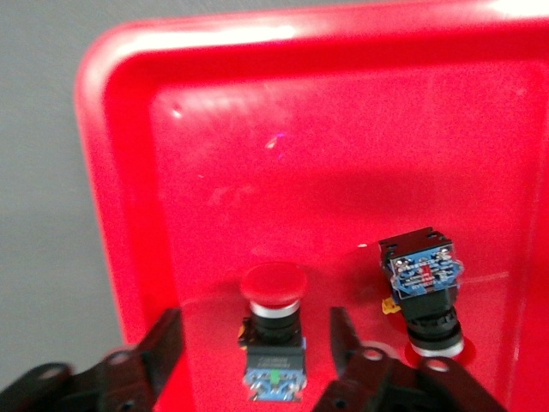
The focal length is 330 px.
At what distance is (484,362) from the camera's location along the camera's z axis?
21.1 cm

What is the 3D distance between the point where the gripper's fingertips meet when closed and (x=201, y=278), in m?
0.056

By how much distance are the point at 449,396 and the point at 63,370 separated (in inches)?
4.57

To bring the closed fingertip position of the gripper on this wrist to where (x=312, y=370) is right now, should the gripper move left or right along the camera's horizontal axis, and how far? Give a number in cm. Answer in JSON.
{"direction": "right", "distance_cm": 3.4}

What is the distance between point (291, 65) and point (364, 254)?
11.2cm

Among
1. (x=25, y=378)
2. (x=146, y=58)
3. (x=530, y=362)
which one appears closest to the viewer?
(x=25, y=378)

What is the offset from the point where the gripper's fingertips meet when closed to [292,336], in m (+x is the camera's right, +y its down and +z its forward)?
(0.019, 0.010, 0.025)

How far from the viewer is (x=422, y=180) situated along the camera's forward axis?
0.600 feet

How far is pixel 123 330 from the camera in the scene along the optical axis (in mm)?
192

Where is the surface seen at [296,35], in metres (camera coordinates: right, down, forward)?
(0.009, -0.078, 0.149)

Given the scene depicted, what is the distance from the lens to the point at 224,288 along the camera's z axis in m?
0.204

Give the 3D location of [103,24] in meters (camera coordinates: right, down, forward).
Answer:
(-0.090, -0.096, 0.171)

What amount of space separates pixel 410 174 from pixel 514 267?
8.6cm

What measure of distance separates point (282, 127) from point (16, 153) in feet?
0.504

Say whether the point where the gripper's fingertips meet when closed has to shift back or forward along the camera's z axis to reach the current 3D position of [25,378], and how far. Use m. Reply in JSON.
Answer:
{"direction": "back", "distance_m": 0.062}

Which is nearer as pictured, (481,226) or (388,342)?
(481,226)

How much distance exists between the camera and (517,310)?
0.201 meters

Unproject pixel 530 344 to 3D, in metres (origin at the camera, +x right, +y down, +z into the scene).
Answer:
(0.155, 0.083, 0.202)

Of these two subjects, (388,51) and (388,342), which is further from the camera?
(388,342)

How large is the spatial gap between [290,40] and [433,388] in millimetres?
145

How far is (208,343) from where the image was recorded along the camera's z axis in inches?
8.46

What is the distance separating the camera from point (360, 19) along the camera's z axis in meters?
0.146

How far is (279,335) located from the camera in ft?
0.609

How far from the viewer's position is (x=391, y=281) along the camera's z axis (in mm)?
173

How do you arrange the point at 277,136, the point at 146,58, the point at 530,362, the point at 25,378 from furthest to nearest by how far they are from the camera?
the point at 530,362
the point at 277,136
the point at 146,58
the point at 25,378

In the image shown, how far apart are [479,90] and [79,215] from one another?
0.234m

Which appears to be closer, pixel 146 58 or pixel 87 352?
pixel 146 58
